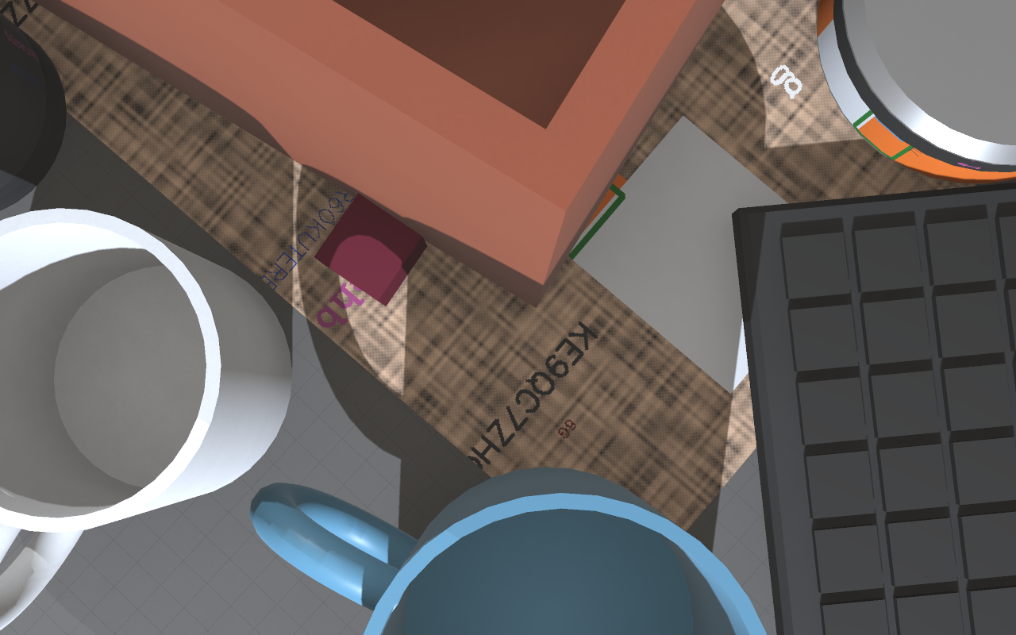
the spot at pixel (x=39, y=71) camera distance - 320 millimeters
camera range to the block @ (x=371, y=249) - 315 millimeters
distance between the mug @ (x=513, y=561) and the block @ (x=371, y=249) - 91 millimeters
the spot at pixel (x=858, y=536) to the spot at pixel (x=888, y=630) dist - 26 millimeters
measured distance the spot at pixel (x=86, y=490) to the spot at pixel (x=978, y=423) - 225 millimeters
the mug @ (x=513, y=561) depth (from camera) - 325 millimeters
